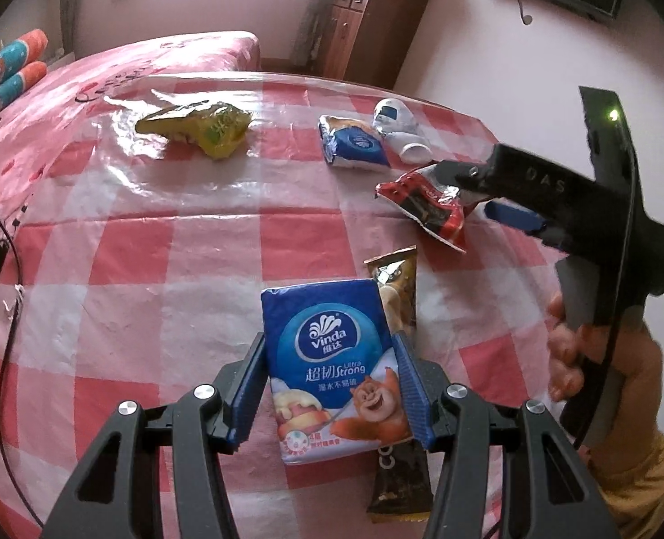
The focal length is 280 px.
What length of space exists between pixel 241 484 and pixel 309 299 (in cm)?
9.3

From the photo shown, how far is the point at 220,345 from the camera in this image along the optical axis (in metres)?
0.126

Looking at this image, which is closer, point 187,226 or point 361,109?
point 187,226

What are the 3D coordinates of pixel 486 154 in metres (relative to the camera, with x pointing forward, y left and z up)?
(0.326, -0.221, 0.164)

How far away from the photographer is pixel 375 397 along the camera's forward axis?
9.6 cm

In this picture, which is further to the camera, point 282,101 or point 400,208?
point 282,101

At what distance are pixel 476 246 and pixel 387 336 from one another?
151 mm

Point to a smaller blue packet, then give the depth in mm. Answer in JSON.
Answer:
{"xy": [356, 144], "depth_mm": 217}

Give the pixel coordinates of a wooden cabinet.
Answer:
(367, 24)

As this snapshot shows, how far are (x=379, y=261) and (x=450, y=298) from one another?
6.1 cm

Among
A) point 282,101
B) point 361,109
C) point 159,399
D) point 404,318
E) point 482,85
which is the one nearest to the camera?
point 159,399

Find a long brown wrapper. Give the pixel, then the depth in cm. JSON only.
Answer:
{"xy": [399, 488], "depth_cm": 9.3}

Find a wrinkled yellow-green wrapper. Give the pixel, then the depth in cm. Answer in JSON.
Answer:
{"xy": [201, 126], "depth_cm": 17.9}

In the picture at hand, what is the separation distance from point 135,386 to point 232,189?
0.142m

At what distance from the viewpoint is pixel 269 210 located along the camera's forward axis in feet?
0.584

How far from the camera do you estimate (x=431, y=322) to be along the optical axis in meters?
0.162

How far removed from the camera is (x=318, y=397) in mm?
95

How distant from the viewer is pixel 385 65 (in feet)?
3.946

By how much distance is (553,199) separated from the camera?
0.102m

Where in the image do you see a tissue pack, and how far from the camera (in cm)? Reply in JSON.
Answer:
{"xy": [333, 371], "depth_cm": 10.0}

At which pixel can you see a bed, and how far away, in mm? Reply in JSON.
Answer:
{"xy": [178, 54], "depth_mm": 626}

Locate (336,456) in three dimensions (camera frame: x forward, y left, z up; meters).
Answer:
(0.085, -0.002, -0.069)

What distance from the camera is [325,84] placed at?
311 millimetres
